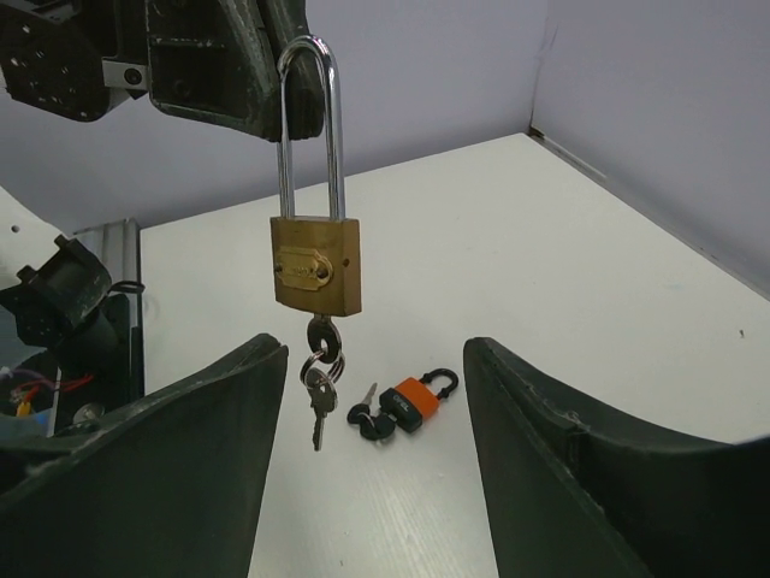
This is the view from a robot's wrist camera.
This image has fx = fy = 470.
(1) Given the gripper's current pointing direction, how far ahead of the fingertips is the brass padlock @ (317, 249)? Roughly is fine.
Solution: 1 cm
(2) In which lateral direction, left or right, does the brass padlock @ (317, 249) sit relative to the gripper?
Solution: left
